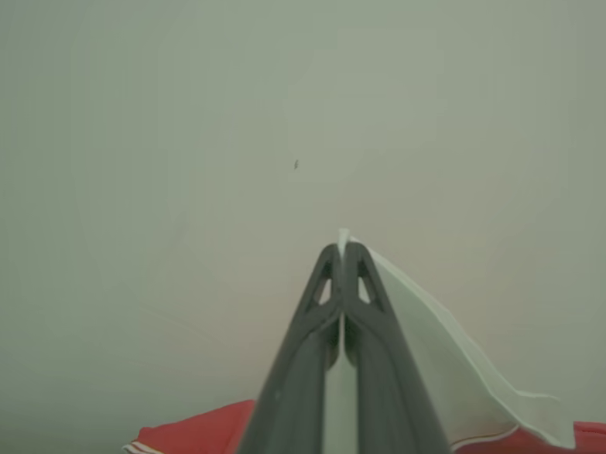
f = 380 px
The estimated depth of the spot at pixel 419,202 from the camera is 43 centimeters.
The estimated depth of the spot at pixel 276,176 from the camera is 39 centimeters.
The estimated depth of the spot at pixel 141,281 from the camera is 38 centimeters.
